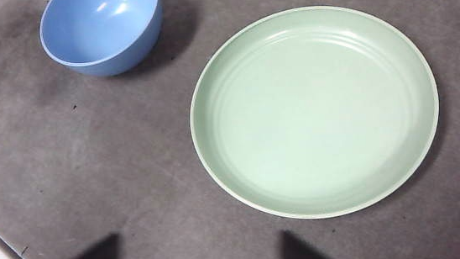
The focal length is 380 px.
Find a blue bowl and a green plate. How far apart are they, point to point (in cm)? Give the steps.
Blue bowl: pixel (101, 23), depth ≈ 45.2 cm
Green plate: pixel (315, 103), depth ≈ 34.3 cm
Offset in the image plane ≈ 24.7 cm
Depth offset = 45.2 - 34.3 = 10.9 cm
Straight-line distance = sqrt(offset in the image plane^2 + depth offset^2) = sqrt(24.7^2 + 10.9^2) = 27.0 cm
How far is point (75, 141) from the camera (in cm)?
40.6
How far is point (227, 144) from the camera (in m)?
0.350
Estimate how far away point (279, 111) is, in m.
0.350
